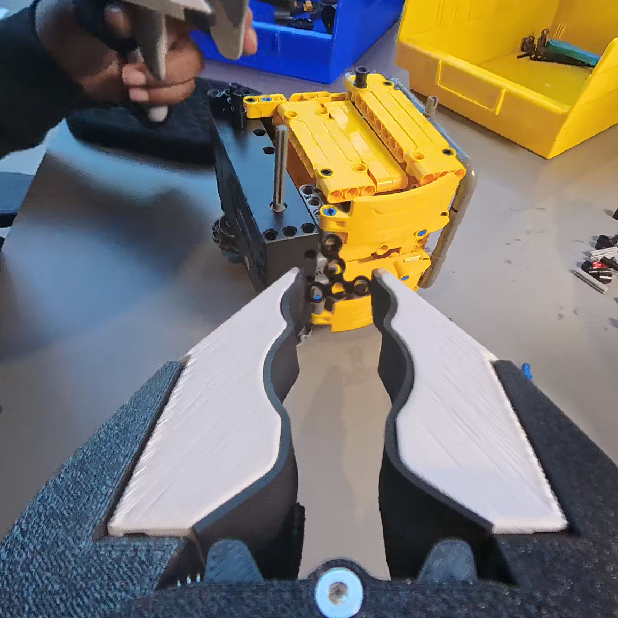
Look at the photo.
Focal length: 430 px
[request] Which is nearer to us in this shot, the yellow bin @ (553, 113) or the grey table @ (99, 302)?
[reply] Pretty sure it's the grey table.
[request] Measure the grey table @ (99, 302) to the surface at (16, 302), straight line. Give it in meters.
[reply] My estimate is 0.051 metres.
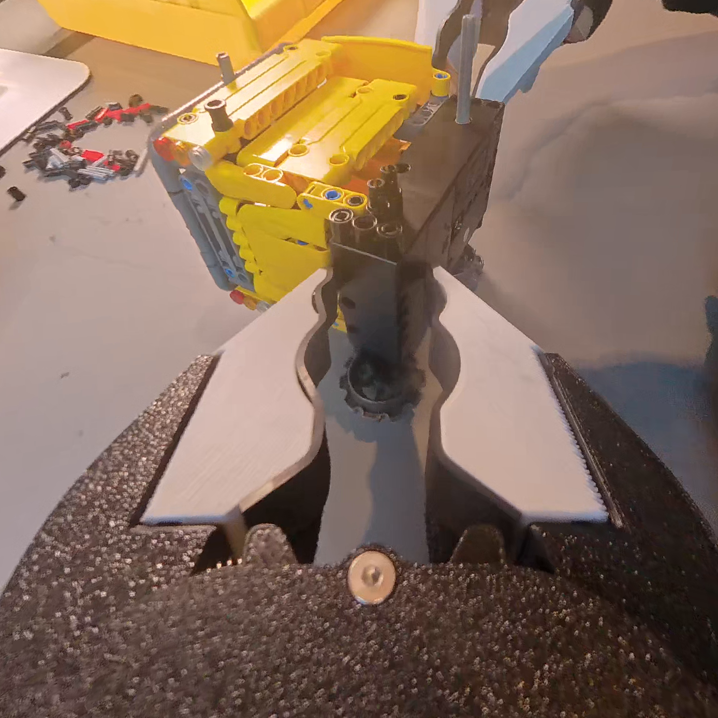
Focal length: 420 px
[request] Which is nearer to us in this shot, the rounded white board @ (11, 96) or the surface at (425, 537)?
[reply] Pretty sure it's the surface at (425, 537).
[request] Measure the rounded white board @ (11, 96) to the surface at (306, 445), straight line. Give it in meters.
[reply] My estimate is 0.487 metres.
